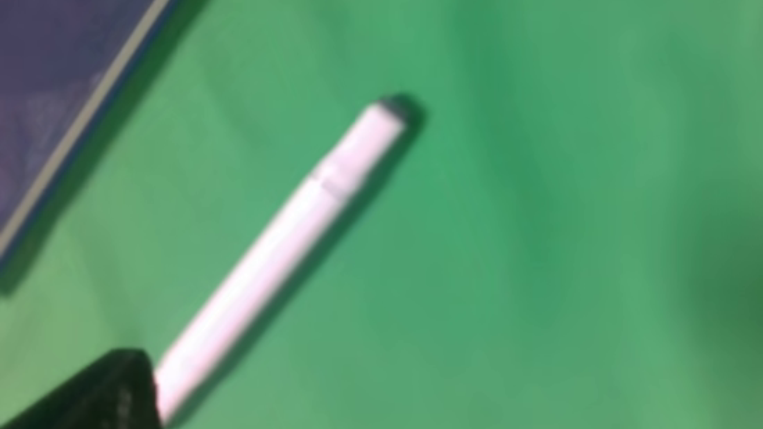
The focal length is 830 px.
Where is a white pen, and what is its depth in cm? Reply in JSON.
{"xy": [325, 193], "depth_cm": 28.1}
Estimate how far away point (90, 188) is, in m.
0.309
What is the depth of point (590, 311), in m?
0.284
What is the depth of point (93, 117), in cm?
30.1
